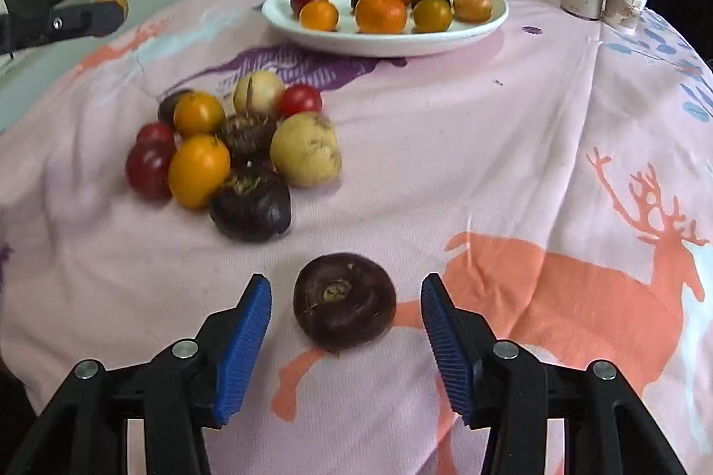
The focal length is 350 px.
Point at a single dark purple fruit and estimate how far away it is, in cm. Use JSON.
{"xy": [344, 304], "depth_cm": 12.5}
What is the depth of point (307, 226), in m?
0.178
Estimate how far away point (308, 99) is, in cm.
22.3
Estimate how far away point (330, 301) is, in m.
0.126
